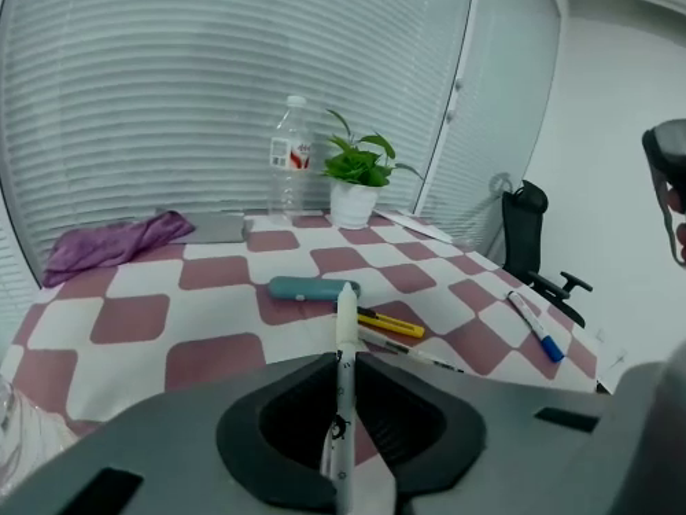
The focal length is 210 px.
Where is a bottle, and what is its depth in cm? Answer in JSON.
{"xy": [292, 142], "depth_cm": 31.2}
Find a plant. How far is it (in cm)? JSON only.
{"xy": [353, 165], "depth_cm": 37.2}
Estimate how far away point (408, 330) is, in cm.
21.0
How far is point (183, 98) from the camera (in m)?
0.26
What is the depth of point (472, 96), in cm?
58.4
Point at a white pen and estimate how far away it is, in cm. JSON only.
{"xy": [365, 334], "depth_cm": 20.0}
